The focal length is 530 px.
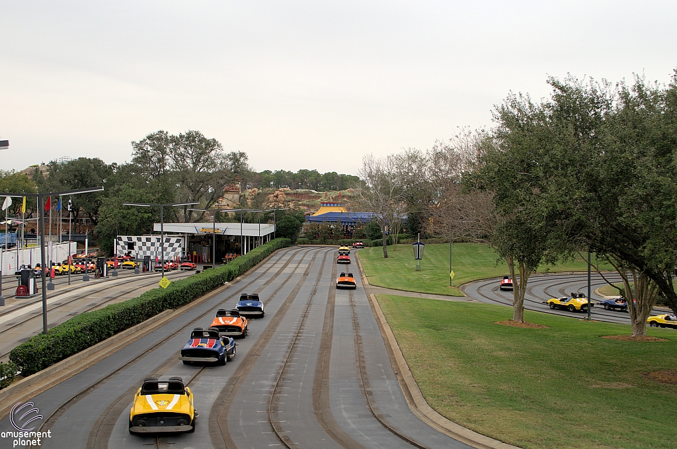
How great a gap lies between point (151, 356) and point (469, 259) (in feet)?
211

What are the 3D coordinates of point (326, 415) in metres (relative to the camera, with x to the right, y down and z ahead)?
(-0.32, 5.05, 14.07)

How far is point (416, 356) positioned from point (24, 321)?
23.0 meters

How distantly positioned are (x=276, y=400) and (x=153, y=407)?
14.1 ft

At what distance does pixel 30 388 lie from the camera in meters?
15.7

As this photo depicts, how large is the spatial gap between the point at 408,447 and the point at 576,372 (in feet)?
31.5

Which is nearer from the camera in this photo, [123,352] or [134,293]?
[123,352]

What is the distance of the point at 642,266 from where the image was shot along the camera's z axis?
1711cm

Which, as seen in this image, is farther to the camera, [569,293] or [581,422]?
[569,293]

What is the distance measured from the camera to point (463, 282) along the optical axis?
60875 mm

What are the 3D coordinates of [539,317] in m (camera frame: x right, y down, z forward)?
(14.34, 6.66, 38.06)

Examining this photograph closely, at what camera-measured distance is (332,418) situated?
13.8 metres

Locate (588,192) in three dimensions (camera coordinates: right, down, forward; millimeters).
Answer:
(7401, -958, 15750)

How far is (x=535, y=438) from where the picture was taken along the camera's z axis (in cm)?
1166

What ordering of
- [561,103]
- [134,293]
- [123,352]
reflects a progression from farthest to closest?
[134,293] → [123,352] → [561,103]

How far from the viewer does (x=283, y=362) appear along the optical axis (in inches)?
820

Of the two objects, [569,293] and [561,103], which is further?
[569,293]

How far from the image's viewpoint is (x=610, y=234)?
1647cm

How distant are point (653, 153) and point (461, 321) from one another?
63.7 feet

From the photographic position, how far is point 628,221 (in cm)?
1451

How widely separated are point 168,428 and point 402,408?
636cm

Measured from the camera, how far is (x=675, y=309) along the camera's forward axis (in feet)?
56.1

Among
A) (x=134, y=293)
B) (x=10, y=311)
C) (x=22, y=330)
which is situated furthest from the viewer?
(x=134, y=293)
